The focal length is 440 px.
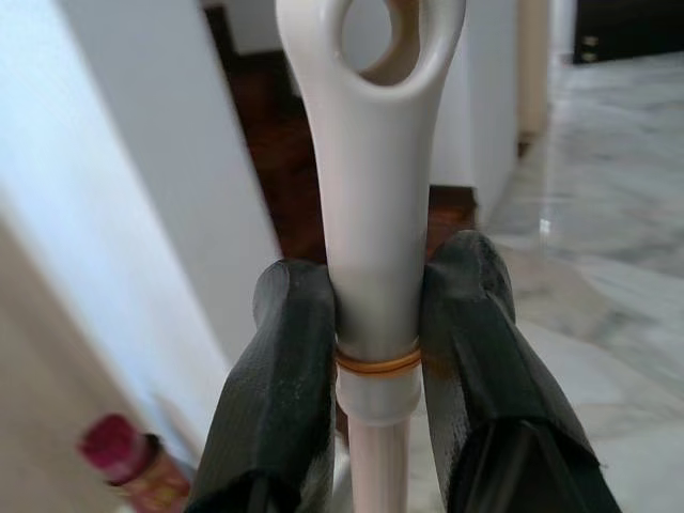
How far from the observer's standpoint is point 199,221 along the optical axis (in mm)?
517

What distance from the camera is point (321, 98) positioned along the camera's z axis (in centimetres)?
6.7

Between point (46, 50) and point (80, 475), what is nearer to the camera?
point (46, 50)

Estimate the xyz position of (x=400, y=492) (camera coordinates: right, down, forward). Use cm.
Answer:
(2.0, 8.7, 15.9)

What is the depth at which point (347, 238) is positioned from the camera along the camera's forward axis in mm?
82

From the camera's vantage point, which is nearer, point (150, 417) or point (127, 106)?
point (127, 106)

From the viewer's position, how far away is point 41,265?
0.79 metres

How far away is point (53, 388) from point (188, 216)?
593mm

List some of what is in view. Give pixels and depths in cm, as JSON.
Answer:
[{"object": "white broom handle", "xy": [373, 214], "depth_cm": 7.7}]

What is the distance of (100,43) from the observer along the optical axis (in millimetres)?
403

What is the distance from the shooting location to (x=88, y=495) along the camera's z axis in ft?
3.03

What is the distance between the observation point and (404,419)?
11.5cm

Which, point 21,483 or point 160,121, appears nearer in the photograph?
point 160,121

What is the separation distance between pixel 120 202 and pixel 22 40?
17.1 cm

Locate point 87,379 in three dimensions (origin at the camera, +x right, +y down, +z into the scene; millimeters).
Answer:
(-519, 252, 881)

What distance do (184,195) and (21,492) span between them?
2.473 ft

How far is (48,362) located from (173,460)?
11.85 inches

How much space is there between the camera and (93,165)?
47.6 centimetres
